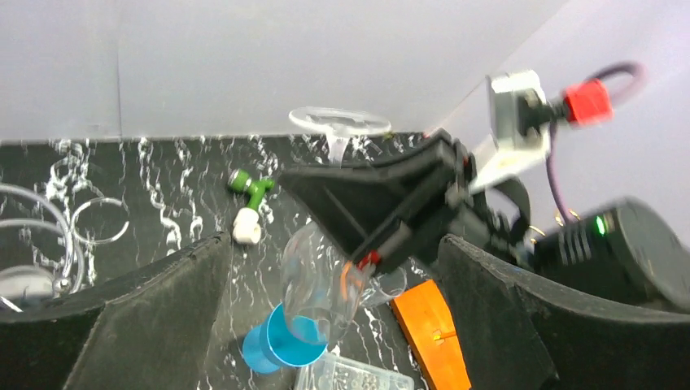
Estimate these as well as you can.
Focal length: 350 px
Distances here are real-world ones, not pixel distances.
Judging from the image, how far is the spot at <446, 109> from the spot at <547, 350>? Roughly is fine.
around 97cm
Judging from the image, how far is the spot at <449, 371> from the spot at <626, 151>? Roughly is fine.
around 54cm
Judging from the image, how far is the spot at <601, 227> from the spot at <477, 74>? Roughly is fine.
around 79cm
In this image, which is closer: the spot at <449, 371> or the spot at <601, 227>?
the spot at <601, 227>
